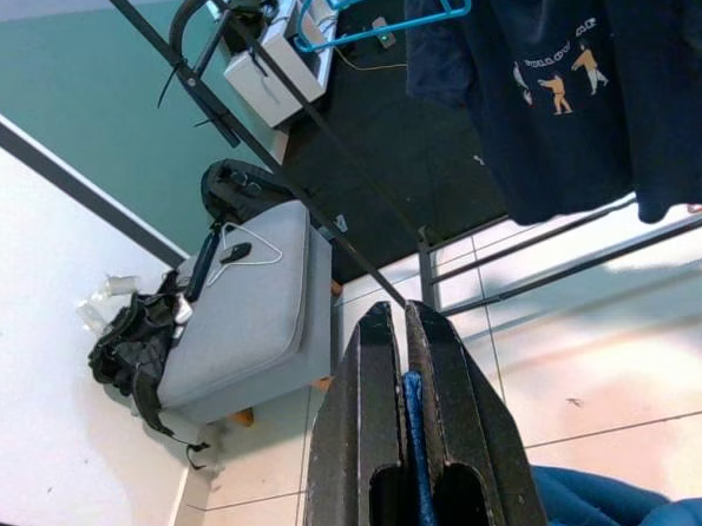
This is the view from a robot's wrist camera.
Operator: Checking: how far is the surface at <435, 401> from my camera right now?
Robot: Estimated at 76 millimetres.
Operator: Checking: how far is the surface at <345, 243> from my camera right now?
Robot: Estimated at 830 millimetres.
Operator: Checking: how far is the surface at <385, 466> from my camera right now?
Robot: Estimated at 67 millimetres.
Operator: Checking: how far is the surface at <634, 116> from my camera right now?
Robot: Estimated at 596 millimetres.
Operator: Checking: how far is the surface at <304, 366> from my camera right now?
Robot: Estimated at 1072 millimetres.
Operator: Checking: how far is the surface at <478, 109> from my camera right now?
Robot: Estimated at 681 millimetres.
